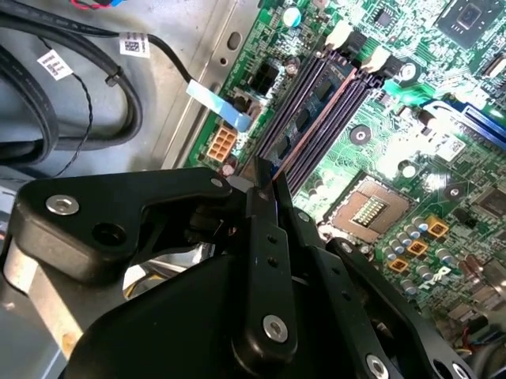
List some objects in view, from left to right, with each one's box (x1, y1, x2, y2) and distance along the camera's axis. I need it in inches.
black cable: [0, 46, 59, 166], 6.8 in
black cable: [0, 13, 142, 151], 5.8 in
green motherboard: [187, 0, 506, 341], 7.5 in
black cable: [467, 336, 506, 379], 7.6 in

